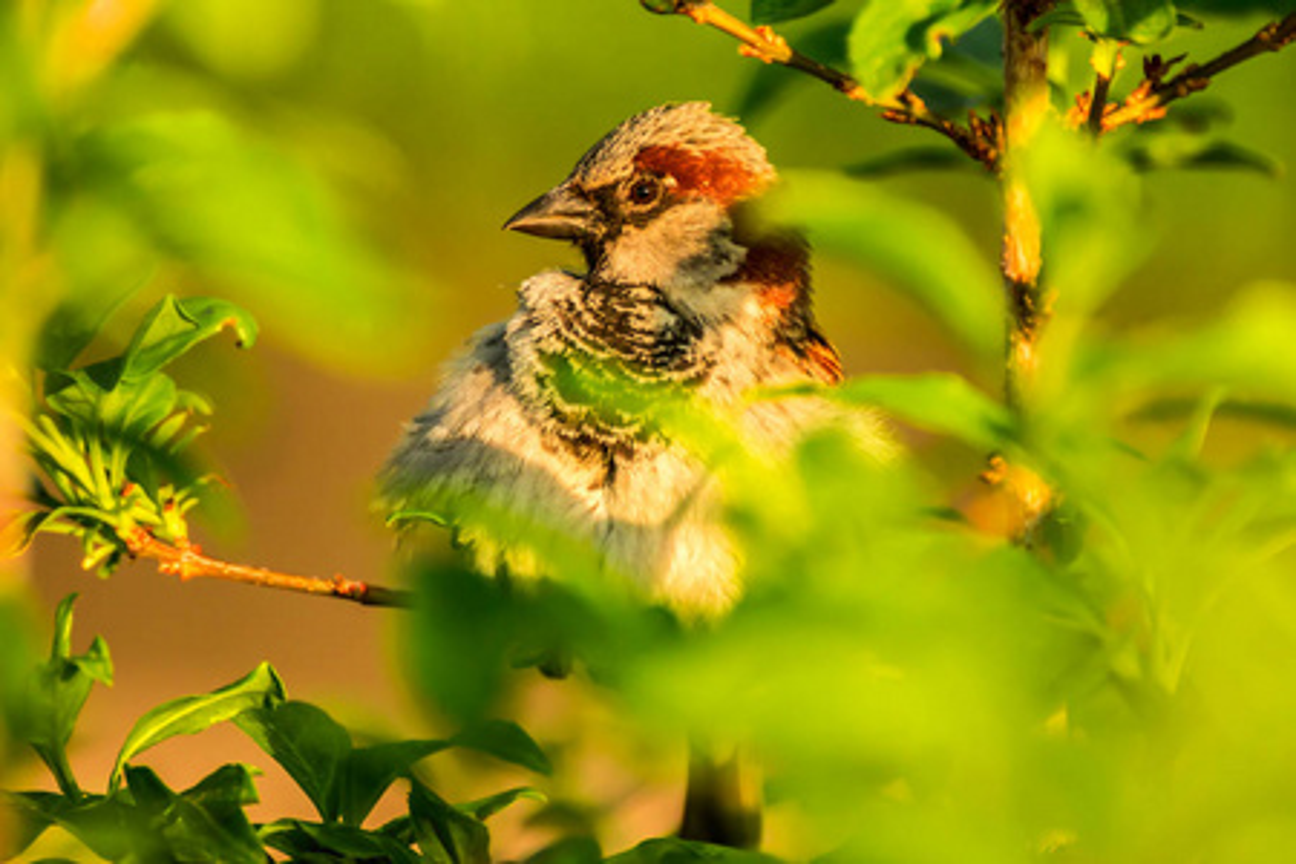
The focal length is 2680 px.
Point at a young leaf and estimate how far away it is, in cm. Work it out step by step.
Pixel: (902, 252)
Edges: (790, 177), (1000, 318)
Apparent size = sqrt((1000 - 790)^2 + (318 - 177)^2) = 253 px
Real size: about 3.2 cm
Depth = focal length * real size / apparent size = 2680 * 3.2 / 253 = 33.9 cm
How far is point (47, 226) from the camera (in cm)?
38.1
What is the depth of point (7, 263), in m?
0.384
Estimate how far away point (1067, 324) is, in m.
0.347
